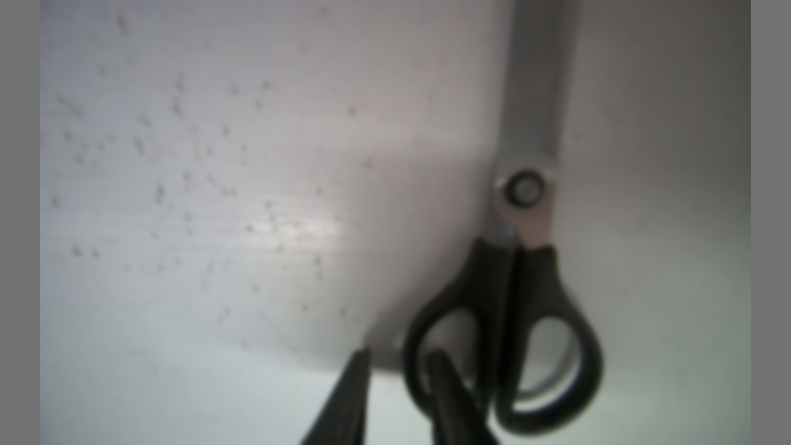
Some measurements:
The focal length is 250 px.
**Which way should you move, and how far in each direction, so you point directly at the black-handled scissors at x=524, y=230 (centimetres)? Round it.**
4 centimeters to the right and 5 centimeters up

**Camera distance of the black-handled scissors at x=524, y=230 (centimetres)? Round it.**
Roughly 8 centimeters

